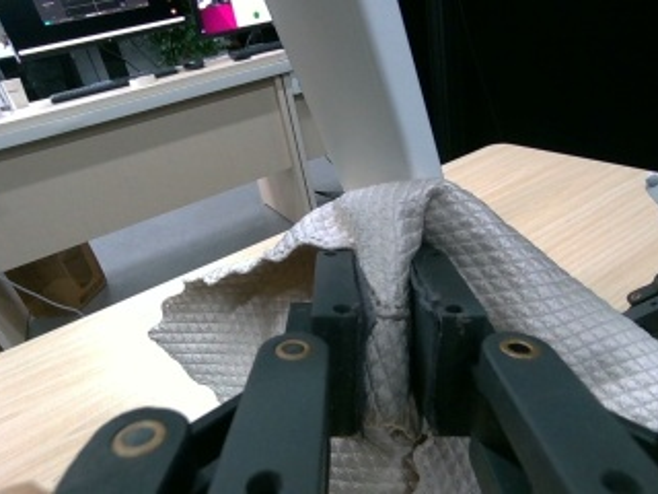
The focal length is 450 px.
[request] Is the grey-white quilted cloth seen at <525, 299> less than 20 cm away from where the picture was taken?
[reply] yes
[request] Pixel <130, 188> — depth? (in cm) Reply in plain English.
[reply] Pixel <130, 188> sits 152.3 cm from the camera.
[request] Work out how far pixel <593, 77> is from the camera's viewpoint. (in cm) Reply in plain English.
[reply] Seen from the camera, pixel <593, 77> lies at a depth of 117.1 cm.
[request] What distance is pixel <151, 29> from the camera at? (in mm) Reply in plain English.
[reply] Pixel <151, 29> lies at roughly 1761 mm from the camera.
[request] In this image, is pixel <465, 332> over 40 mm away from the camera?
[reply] yes
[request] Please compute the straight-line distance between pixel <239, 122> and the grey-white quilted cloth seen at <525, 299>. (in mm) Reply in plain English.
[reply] A straight line from pixel <239, 122> to the grey-white quilted cloth seen at <525, 299> would be 1625 mm long.
